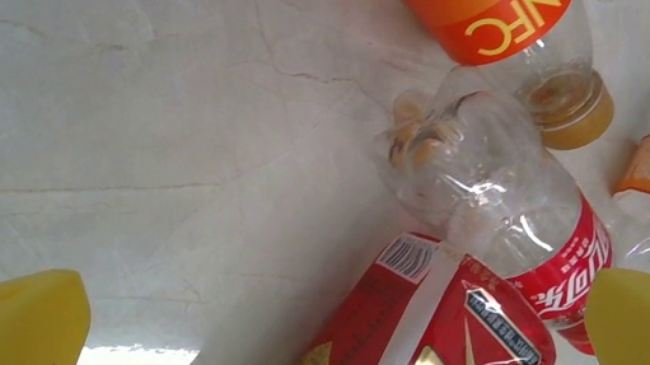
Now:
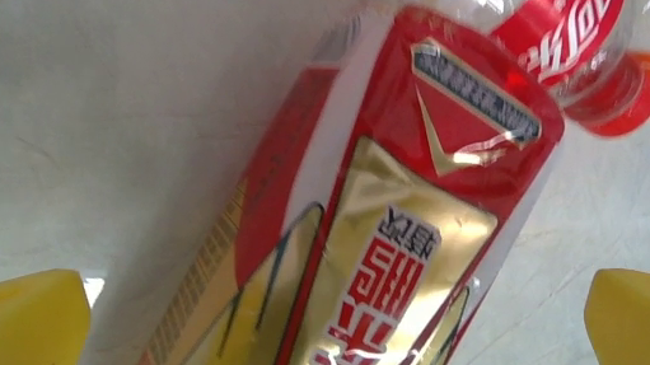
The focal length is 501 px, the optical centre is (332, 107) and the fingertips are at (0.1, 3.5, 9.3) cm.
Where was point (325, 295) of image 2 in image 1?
out of view
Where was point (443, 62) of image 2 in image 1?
[484, 304]
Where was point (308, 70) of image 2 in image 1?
[382, 269]
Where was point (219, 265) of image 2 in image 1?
out of view
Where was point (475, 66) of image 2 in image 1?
[504, 311]
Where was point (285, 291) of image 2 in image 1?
out of view
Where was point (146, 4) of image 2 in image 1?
[285, 199]
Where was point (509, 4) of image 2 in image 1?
[532, 263]
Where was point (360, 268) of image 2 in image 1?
out of view
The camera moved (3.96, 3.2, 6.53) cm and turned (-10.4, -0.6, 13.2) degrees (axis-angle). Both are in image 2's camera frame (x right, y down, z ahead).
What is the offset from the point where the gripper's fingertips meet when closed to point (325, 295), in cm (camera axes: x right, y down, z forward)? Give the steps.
Same point in image 1: out of view, so can't triangulate
Depth ≈ 10.4 cm
Right of the camera = (x − centre x) × depth ÷ focal length = (325 − 332) × 10.4 ÷ 501 = -0.1 cm
Down from the camera = (y − centre y) × depth ÷ focal length = (295 − 107) × 10.4 ÷ 501 = 3.9 cm
From the fingertips = (right, down, depth) − fingertips = (-0.1, 3.9, 10.4) − (0.1, 3.5, 9.3) = (-0.2, 0.4, 1.1) cm
Between the fingers? maybe
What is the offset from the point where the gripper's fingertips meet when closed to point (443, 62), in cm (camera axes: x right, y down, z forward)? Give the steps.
Same point in image 1: (484, 304)
Lens distortion: small
Corrected for the turn = (484, 304) rotated by (10.4, 0.6, -13.2) degrees = (512, 168)
Shift in y = 168 − 62 = 106 px
Pixels from centre = 168 − 107 = 61 px
Depth = (focal length × move down − pixels from centre × move ahead) ÷ shift = (501 × 3.2 − 61 × 6.53) ÷ 106 = (1603.2 − 398.33) ÷ 106 = 1204.87 ÷ 106 = 11.4 cm
Right of the camera = (x − centre x) × depth ÷ focal length = (443 − 332) × 11.4 ÷ 501 = 2.5 cm
Down from the camera = (y − centre y) × depth ÷ focal length = (62 − 107) × 11.4 ÷ 501 = -1.0 cm
From the fingertips = (right, down, depth) − fingertips = (2.5, -1.0, 11.4) − (0.1, 3.5, 9.3) = (2.4, -4.5, 2.1) cm
Between the fingers? no
